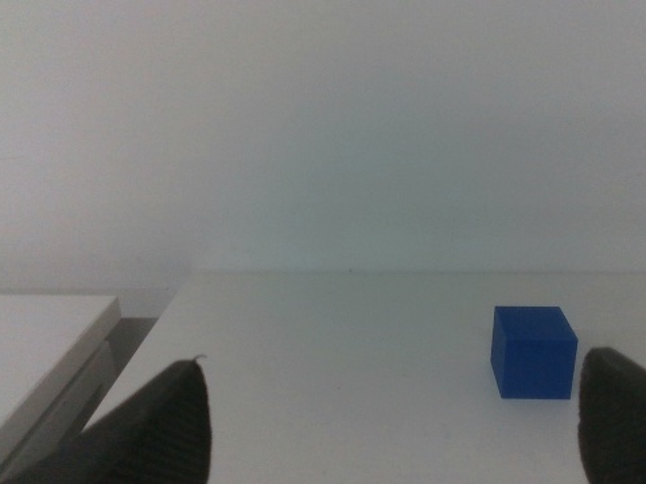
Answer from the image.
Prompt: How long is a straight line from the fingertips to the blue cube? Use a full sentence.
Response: The blue cube lies roughly 33.4 cm from the fingertips.

